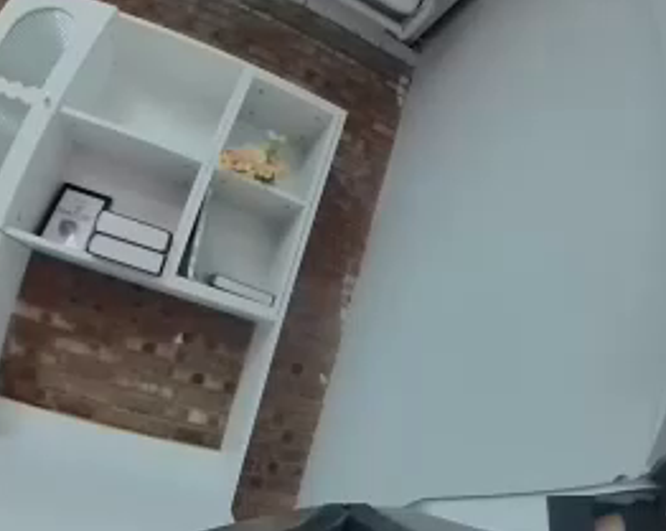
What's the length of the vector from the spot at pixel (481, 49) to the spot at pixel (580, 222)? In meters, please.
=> 0.850 m
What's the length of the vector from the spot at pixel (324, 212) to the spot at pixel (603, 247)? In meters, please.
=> 0.928 m
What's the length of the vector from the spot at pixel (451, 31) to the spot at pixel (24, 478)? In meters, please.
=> 1.999 m
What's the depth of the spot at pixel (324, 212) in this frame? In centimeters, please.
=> 137.3 cm
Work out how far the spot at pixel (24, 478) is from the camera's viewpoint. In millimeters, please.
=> 622 mm
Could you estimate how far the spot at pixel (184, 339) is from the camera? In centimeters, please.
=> 113.4 cm
